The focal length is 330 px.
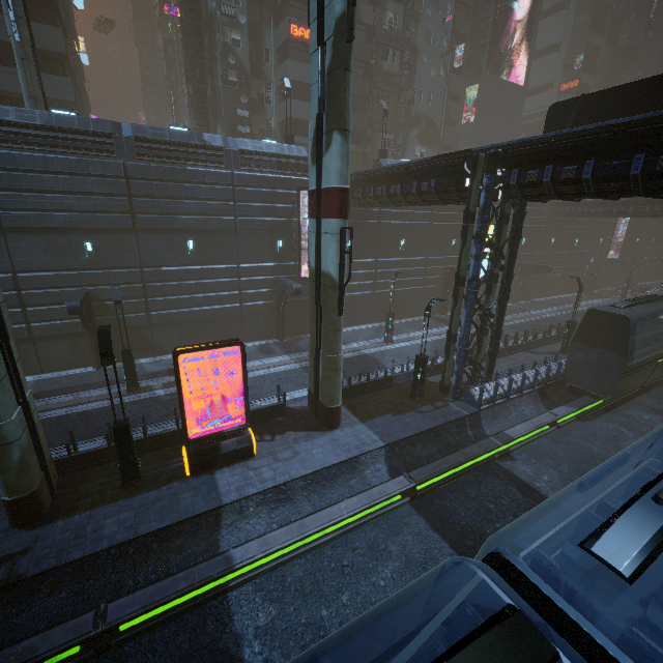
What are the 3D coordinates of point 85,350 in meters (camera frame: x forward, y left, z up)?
(20.53, 15.24, -1.19)

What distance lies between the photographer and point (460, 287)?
1653cm

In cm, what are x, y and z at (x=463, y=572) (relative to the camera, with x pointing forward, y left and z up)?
(1020, -407, -741)

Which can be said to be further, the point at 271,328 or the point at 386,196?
the point at 271,328

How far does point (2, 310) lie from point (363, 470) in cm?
1307

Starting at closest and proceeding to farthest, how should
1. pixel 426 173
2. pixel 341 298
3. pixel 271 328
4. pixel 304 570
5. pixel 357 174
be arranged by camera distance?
pixel 304 570, pixel 341 298, pixel 426 173, pixel 357 174, pixel 271 328

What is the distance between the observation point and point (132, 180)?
62.6ft

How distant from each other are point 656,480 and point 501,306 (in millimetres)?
13105

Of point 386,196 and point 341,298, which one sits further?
point 386,196

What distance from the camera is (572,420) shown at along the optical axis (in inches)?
711

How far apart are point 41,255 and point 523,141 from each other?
24.1m

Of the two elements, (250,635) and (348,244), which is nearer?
(250,635)

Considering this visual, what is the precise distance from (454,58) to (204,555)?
51693 millimetres

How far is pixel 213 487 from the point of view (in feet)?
38.6

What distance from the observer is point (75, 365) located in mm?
20484

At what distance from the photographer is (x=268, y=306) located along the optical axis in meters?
25.3

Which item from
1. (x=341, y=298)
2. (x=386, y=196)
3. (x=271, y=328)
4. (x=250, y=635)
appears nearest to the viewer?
(x=250, y=635)

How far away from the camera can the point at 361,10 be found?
31500 mm

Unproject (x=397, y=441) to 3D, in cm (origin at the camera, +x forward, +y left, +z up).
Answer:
(1456, -289, -485)

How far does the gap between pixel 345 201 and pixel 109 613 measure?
13.8 metres

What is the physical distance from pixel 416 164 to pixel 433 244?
14.7m

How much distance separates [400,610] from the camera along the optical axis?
30.0ft

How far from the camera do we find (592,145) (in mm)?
10914
